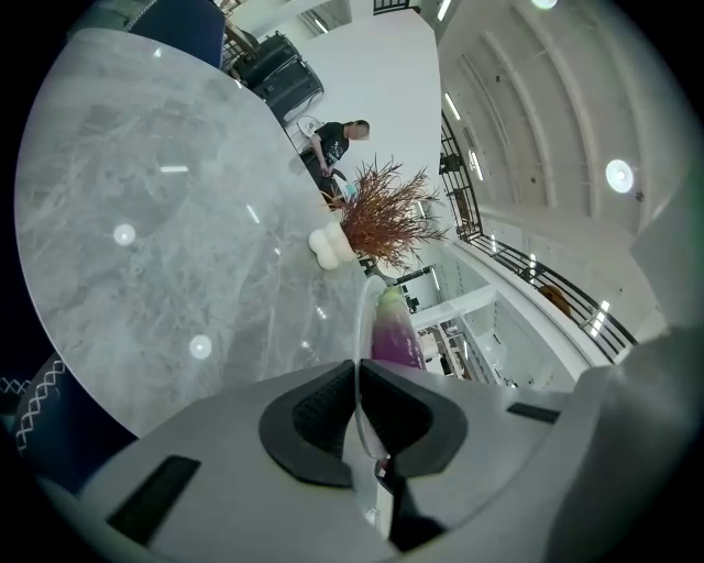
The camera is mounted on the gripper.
Along the viewing direction, how far away is the surface at column 421, row 163? Approximately 258 centimetres
What distance separates the surface at column 452, row 307 from the camera? Approximately 283 centimetres
Q: distance between the surface at column 498, row 201 and the surface at column 407, row 152? Approximately 562 centimetres
What's the length of the vector from the surface at column 452, row 307 to the surface at column 447, row 346? Approximately 83 centimetres
how far away is the surface at column 414, row 164 from the camera in this shot Approximately 260 centimetres
For the log: distance between the surface at column 221, row 321 and the surface at column 414, row 164? Approximately 350 centimetres
Which one is farther, camera-wise: the surface at column 407, row 152 or the surface at column 498, row 201? The surface at column 498, row 201
